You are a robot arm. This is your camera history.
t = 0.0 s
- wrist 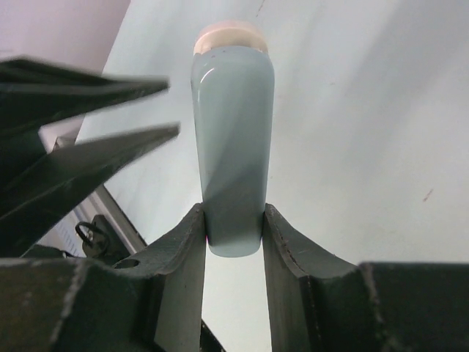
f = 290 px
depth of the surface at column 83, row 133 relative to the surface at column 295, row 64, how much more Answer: Approximately 9.0 inches.
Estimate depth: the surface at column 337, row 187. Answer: Roughly 9.4 inches.
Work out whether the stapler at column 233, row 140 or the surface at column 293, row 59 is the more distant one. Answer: The farther one is the surface at column 293, row 59.
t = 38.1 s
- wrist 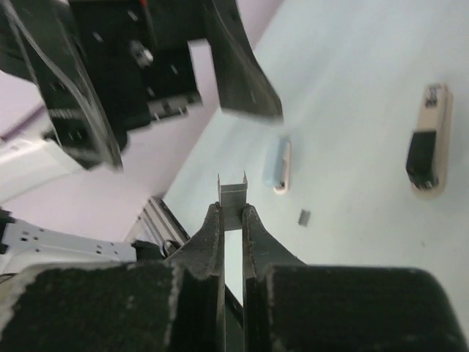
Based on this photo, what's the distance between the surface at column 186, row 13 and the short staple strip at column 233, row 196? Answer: About 5.8 inches apart.
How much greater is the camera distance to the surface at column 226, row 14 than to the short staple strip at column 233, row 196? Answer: The gap is 2.3 inches.
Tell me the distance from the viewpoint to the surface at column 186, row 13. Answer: About 8.1 inches.
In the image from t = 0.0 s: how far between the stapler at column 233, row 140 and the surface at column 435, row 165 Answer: About 6.7 inches.
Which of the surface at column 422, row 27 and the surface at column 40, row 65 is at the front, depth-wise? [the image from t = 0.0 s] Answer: Going with the surface at column 40, row 65.
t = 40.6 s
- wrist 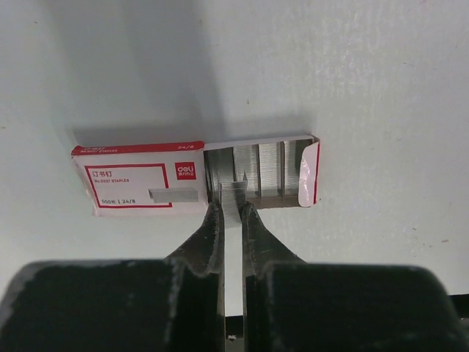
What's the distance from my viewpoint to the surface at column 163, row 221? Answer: 7.1 inches.
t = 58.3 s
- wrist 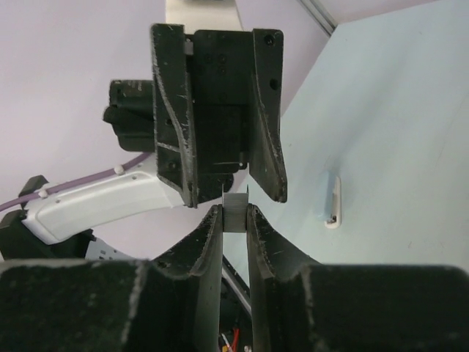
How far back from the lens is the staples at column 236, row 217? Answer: Approximately 5.6 inches.
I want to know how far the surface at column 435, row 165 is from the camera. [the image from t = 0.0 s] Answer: The camera is 7.9 inches from the surface at column 435, row 165.
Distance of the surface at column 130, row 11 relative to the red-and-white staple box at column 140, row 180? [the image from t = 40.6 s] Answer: Somewhere around 3.2 inches.
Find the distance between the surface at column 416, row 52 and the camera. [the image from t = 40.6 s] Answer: Close to 5.1 inches.
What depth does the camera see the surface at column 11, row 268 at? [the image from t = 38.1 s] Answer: I'd estimate 14.5 inches.
